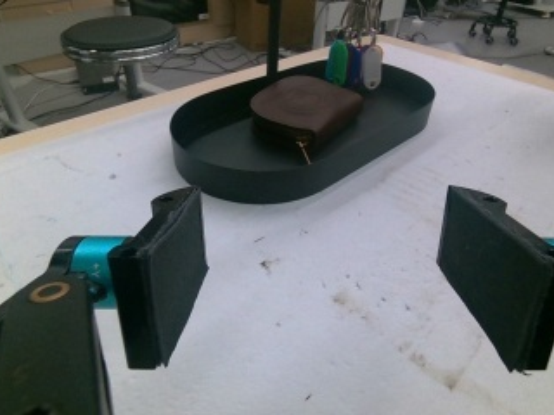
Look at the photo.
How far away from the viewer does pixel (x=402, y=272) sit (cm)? 23.3
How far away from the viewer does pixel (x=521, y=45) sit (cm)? 291.8
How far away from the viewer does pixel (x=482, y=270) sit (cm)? 8.9
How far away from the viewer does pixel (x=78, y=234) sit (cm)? 25.4
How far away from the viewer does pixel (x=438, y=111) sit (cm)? 42.3
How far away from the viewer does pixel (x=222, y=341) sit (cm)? 19.5
